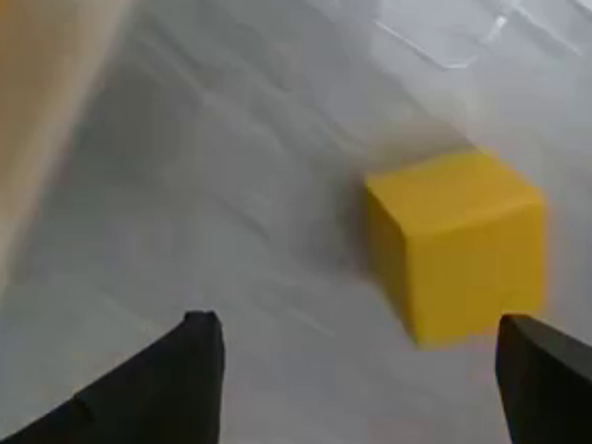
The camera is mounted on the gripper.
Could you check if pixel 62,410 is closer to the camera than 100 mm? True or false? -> true
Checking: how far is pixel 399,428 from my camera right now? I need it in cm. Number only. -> 19.7
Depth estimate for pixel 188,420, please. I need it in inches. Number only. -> 3.2
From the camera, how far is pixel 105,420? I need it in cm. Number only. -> 6.8
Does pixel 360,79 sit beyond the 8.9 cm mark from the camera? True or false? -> true
